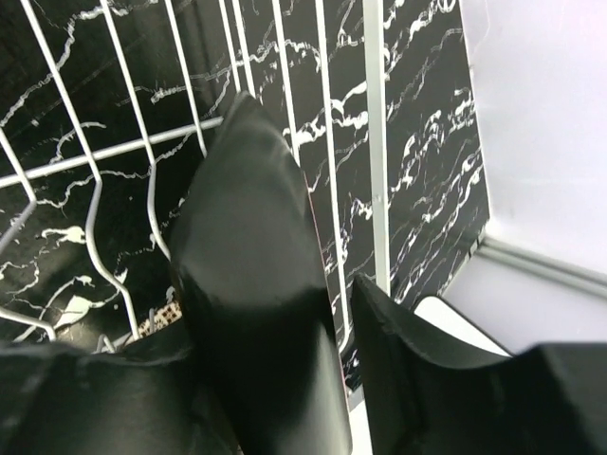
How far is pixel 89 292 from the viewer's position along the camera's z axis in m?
0.227

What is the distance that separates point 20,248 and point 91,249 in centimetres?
3.4

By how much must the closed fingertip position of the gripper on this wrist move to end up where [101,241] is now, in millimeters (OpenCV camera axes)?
(-122, -14, 74)

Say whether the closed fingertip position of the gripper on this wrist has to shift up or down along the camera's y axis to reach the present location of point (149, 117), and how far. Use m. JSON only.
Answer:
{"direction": "up", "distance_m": 0.088}

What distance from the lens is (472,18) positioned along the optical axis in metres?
0.399

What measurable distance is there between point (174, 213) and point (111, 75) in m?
0.090

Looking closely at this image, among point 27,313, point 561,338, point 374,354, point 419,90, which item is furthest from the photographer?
point 561,338

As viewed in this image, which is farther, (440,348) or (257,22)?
(257,22)

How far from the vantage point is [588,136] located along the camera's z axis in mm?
415

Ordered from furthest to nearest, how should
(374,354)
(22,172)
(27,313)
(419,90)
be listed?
(419,90) → (27,313) → (22,172) → (374,354)

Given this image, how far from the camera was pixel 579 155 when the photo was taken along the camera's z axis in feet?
1.447

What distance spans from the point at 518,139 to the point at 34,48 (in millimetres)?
510

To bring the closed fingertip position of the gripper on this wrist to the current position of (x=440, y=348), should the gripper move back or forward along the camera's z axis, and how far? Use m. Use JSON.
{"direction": "back", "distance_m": 0.076}

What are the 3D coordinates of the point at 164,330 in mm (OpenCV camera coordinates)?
(-34, 23, 87)

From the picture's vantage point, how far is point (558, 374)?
0.033 m

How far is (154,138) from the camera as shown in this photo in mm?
226

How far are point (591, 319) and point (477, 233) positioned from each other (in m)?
0.207

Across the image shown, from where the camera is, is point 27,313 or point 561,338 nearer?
point 27,313

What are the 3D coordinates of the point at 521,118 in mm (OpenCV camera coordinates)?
(265, -140, 456)

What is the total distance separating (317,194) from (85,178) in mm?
184

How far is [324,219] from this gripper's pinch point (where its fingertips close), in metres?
0.205

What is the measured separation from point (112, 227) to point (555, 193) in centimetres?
54.6

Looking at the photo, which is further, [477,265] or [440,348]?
[477,265]

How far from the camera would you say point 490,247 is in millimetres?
687

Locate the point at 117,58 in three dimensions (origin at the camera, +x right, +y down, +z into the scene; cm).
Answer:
(-10.3, -9.4, 20.0)

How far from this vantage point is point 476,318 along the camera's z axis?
0.638m

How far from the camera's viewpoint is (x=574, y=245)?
56.2 cm
